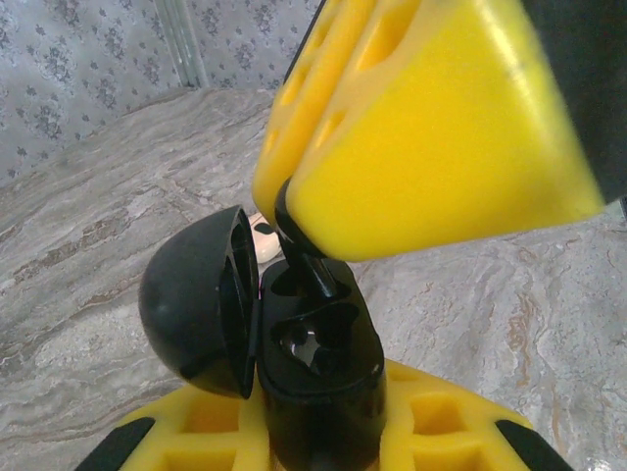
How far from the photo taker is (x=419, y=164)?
0.156ft

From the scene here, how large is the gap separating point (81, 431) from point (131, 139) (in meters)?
0.449

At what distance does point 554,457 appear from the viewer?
53 mm

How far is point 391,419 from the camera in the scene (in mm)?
61

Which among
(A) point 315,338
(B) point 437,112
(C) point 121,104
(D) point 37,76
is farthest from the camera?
(C) point 121,104

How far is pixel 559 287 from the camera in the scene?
282 millimetres

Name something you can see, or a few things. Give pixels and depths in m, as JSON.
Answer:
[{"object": "black charging case", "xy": [322, 379], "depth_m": 0.056}, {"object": "black earbud", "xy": [313, 267], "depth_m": 0.082}]

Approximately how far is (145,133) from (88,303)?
0.348 meters

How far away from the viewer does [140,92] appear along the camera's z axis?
2.354 feet

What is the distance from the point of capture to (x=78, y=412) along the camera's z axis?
245 mm

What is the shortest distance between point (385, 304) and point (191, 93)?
0.596m

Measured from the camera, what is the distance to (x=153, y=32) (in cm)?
72.1

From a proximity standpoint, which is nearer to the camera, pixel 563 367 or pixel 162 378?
pixel 563 367

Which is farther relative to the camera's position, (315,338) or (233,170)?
(233,170)

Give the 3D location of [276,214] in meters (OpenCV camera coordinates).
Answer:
(-0.007, -0.004, 0.064)

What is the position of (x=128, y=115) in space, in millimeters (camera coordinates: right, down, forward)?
(-324, -206, 653)

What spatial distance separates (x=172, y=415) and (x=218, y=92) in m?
0.712

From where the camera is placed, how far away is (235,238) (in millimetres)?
78
